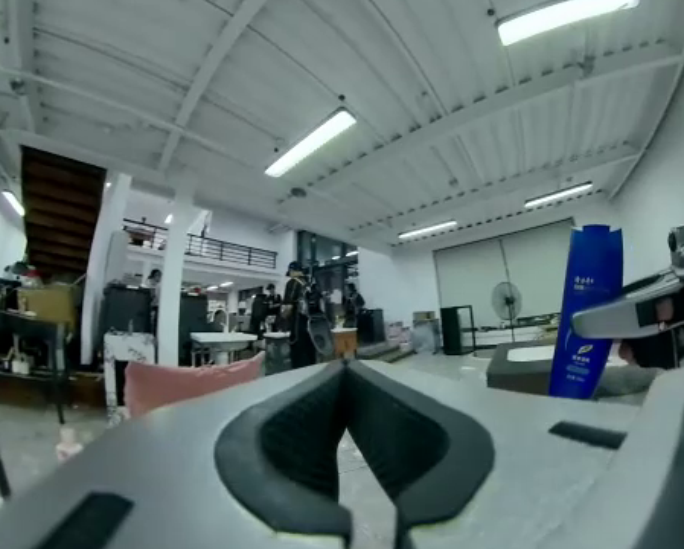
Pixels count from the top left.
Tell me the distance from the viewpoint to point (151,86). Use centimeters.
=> 124.4
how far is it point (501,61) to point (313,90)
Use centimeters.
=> 166.3
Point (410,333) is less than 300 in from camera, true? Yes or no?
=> Yes.
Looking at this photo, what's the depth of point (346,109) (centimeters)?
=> 153.8
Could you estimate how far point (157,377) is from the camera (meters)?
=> 0.701
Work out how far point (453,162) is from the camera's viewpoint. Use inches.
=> 104.3
